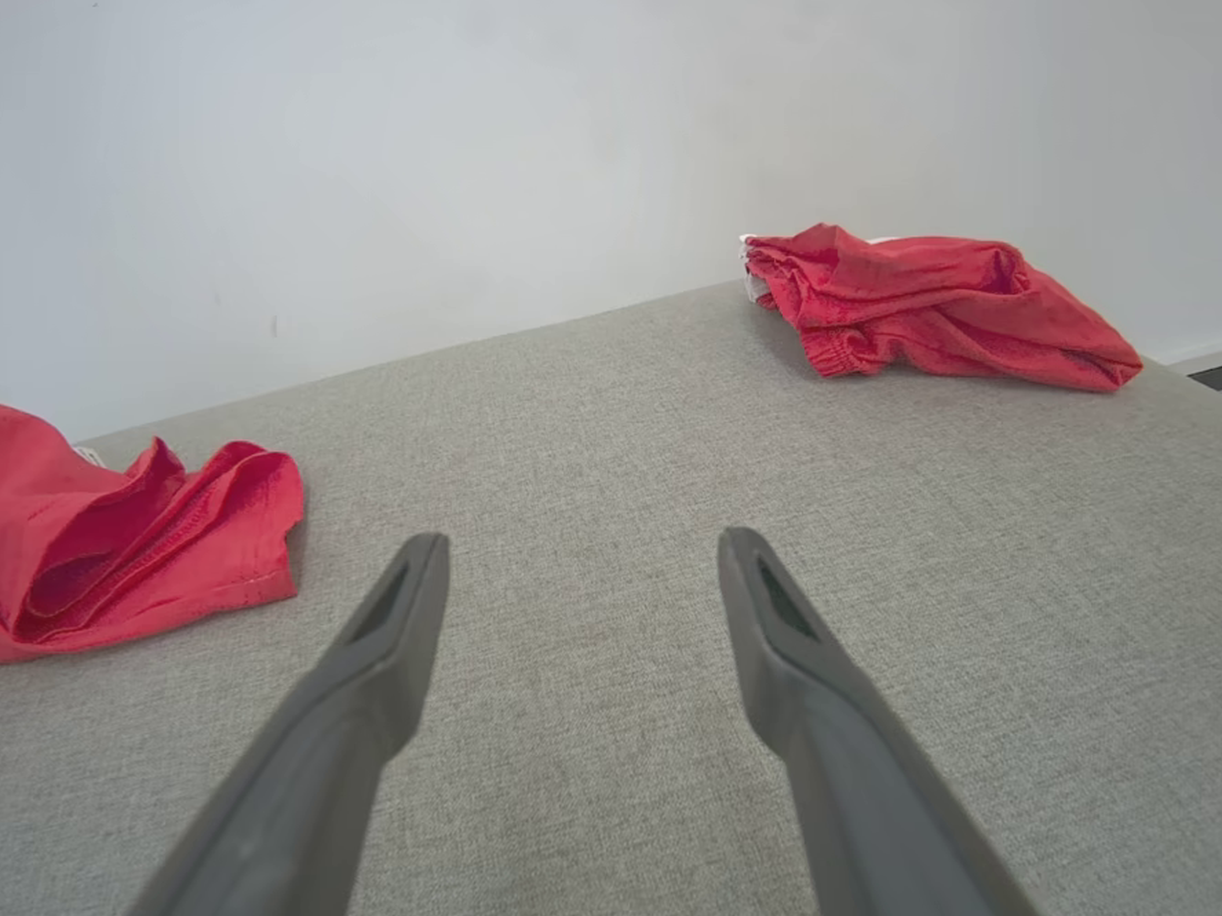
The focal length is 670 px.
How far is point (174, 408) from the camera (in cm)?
59.0
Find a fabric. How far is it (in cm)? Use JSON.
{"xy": [1148, 606], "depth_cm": 19.9}
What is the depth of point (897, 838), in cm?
6.5
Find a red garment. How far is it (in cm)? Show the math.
Location: (940, 303)
Endpoints: (762, 296), (1098, 315)
Span in the image = √((1098 − 762)² + (315 − 296)²) = 337 px
Physical span ≈ 14.5 cm
Distance from the camera = focal length × physical span ÷ span in the image = 670 × 14.5 ÷ 337 = 28.8 cm
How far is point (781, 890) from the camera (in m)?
0.153
